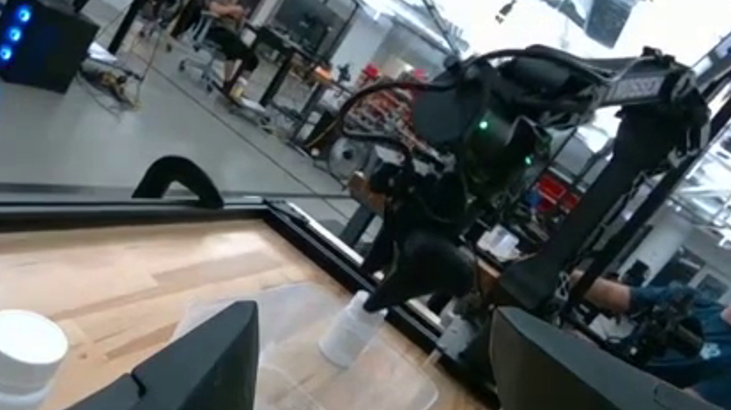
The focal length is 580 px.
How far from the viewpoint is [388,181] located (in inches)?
19.70

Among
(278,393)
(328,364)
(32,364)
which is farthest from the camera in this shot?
(328,364)

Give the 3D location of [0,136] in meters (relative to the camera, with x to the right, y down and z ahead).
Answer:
(-1.649, -0.310, 2.502)

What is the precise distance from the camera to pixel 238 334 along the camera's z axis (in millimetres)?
88

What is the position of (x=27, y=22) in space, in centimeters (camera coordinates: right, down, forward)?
(-180.0, -97.7, 298.3)

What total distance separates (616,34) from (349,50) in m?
1.98

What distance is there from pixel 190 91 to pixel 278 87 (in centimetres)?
85.8

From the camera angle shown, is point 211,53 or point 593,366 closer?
point 593,366

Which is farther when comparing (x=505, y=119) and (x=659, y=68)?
(x=659, y=68)

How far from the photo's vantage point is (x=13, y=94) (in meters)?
3.00

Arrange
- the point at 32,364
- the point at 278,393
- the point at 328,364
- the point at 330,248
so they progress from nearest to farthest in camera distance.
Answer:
1. the point at 32,364
2. the point at 278,393
3. the point at 328,364
4. the point at 330,248

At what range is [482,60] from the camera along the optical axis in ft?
1.50

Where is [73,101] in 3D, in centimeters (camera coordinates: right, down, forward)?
(-181.2, -64.3, 347.6)

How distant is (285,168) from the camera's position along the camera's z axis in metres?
4.27

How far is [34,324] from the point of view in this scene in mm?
253

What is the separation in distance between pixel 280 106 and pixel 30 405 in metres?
4.61

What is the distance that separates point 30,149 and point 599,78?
8.899ft

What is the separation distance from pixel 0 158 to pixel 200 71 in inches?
105.48

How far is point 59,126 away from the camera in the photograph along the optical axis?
301.6cm

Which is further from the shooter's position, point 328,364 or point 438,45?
point 438,45

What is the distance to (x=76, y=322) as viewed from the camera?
384mm

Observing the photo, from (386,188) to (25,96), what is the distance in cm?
325.0

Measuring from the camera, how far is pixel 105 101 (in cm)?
376.4
